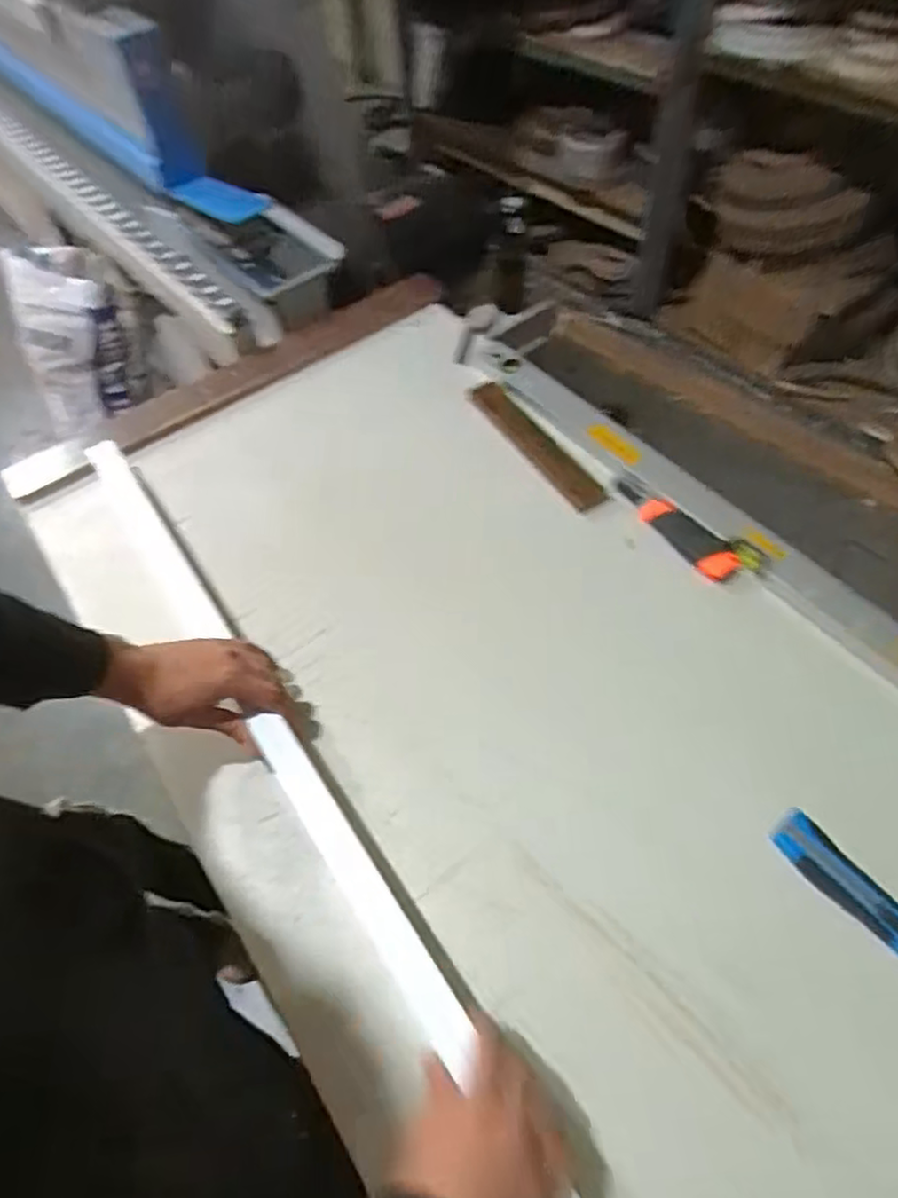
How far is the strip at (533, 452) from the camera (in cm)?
85.3
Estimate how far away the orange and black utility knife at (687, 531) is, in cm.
76.1
